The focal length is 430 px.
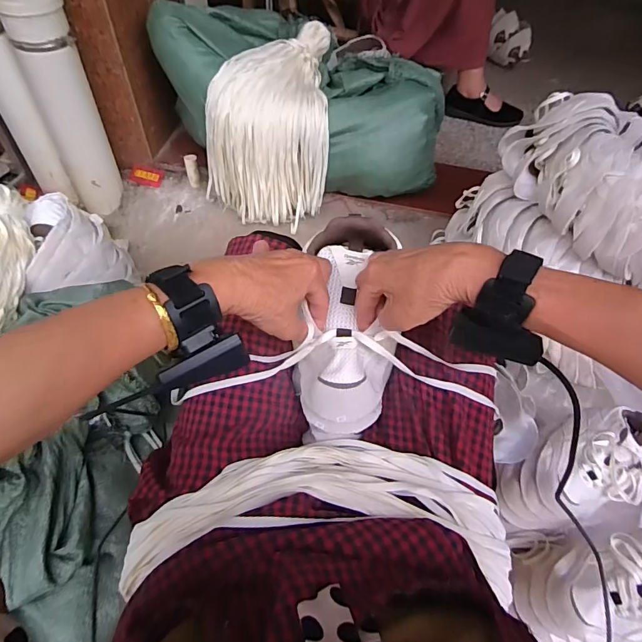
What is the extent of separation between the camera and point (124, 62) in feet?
3.037

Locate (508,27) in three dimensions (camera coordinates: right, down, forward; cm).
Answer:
(63.7, -99.8, 144.4)

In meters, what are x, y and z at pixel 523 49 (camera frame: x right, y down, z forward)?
(0.684, -0.916, 1.436)

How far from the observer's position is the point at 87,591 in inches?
23.16

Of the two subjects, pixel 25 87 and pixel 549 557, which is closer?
pixel 549 557

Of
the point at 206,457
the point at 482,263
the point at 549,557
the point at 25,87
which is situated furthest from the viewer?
the point at 25,87

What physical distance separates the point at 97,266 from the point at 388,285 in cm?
59.3

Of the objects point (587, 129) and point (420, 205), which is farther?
point (420, 205)

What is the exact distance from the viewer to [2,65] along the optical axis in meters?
0.853

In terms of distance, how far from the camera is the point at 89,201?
1074mm

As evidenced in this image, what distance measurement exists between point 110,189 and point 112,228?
0.095m

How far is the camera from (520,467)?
0.716 metres

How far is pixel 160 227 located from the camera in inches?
41.77

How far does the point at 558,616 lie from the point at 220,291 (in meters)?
0.650

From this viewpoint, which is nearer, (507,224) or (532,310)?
(532,310)

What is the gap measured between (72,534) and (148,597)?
0.387m

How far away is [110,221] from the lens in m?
1.072

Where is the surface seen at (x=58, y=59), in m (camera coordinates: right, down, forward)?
(-0.510, -0.509, 0.826)

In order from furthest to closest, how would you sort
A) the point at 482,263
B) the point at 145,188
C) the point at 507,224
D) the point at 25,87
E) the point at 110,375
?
the point at 145,188
the point at 25,87
the point at 507,224
the point at 482,263
the point at 110,375

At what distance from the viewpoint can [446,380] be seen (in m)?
0.442

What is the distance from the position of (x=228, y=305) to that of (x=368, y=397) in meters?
0.182

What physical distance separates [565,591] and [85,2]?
1.303 m

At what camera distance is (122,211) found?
1.080 m
